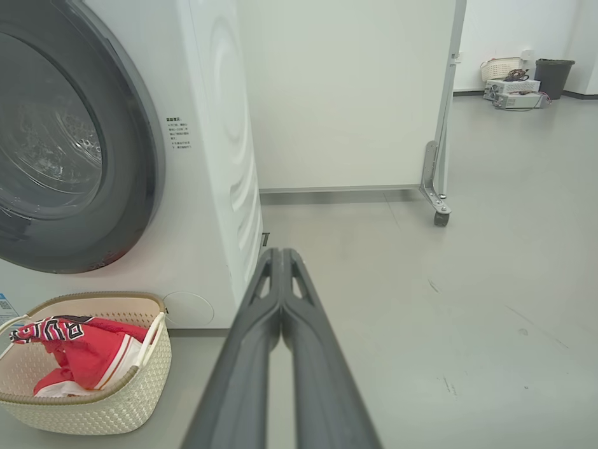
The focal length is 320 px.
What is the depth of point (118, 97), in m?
0.365
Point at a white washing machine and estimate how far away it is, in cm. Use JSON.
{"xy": [57, 109], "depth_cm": 45.7}
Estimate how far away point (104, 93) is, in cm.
37.4
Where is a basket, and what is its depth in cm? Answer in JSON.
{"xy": [105, 413], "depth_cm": 43.4}
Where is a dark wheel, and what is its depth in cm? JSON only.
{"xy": [442, 217], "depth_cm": 91.4}
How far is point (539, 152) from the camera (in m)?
1.365
